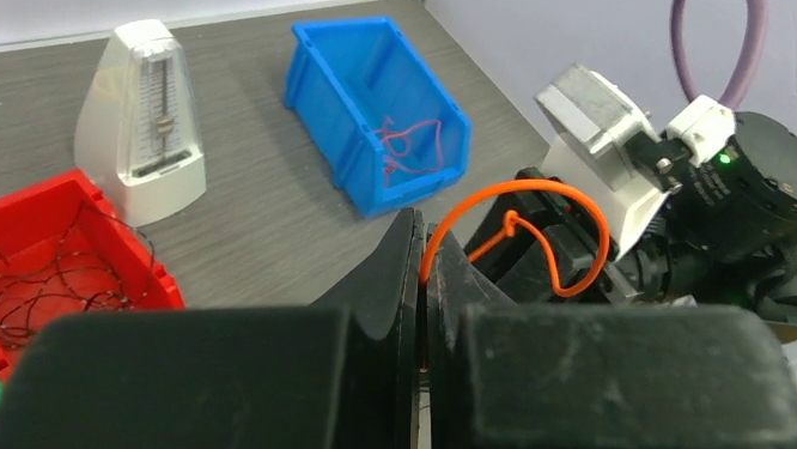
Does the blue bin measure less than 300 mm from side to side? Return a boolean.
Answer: True
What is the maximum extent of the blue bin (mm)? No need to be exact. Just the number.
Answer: 256
